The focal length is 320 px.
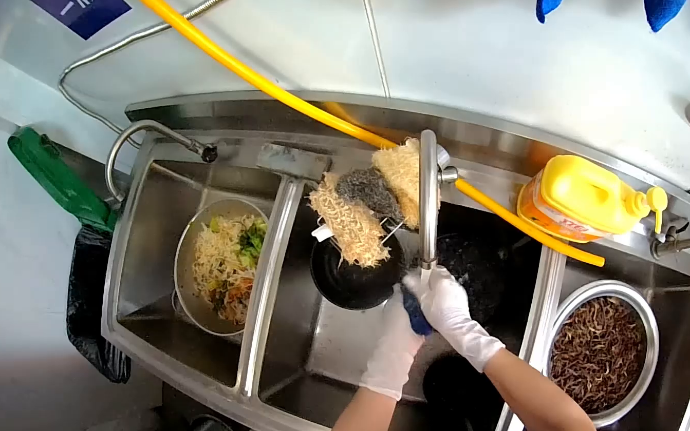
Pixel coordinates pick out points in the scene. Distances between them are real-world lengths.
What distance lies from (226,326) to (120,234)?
16.46 inches

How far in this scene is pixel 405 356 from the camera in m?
0.41

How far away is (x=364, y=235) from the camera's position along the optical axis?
409 millimetres

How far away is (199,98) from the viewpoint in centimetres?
63.8

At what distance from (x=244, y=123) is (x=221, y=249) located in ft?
1.34

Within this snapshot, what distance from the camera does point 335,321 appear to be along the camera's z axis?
791mm

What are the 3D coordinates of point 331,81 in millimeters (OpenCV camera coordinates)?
(-29, -233, 514)

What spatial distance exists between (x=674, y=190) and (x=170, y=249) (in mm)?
1206

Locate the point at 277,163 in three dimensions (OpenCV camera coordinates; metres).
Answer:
(-0.130, -0.102, 0.594)

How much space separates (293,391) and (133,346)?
48.9 cm

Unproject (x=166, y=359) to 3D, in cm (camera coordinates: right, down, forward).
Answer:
(-43.9, 31.1, 60.3)

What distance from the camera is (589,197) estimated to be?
0.961 ft

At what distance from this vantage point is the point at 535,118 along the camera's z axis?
1.214ft

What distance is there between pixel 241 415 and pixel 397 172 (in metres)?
0.55

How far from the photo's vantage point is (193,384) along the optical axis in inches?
22.40

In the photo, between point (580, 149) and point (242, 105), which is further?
point (242, 105)

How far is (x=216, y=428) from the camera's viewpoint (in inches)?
44.24

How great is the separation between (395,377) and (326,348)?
16.88 inches

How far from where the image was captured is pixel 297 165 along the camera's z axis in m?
0.58
